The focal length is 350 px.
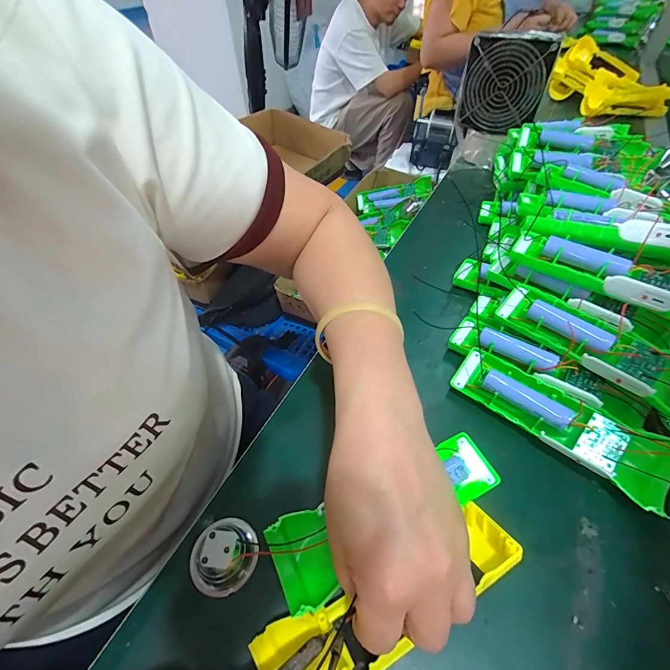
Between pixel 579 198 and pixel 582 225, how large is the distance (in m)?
0.062

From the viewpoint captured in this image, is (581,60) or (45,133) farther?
(581,60)

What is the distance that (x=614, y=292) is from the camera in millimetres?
294

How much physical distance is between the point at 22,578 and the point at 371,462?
0.166 m

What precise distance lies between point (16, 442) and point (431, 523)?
0.181m

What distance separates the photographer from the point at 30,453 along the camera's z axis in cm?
14.8

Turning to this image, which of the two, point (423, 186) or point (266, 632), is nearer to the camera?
point (266, 632)

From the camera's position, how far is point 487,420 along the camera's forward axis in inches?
11.92

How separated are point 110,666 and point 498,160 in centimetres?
71.0

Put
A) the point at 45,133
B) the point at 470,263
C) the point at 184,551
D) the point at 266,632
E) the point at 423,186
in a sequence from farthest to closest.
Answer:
the point at 423,186 > the point at 470,263 > the point at 184,551 > the point at 266,632 > the point at 45,133

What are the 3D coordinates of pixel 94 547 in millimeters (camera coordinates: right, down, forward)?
(-127, 112, 182)

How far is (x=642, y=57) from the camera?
3.791 feet

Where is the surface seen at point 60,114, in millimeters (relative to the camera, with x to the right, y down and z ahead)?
(-107, -86, 135)

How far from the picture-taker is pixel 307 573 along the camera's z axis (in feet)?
0.735

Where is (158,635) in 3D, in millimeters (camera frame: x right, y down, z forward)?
(-107, 182, 210)

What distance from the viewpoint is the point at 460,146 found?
649 millimetres

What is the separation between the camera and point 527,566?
232 mm

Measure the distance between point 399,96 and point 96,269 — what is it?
1947mm

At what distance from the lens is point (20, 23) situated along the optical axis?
12.5 cm

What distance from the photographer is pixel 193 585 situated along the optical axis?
225mm

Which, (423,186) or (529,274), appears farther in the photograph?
(423,186)

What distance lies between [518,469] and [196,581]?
0.809 ft

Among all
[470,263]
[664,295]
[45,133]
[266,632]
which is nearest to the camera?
[45,133]
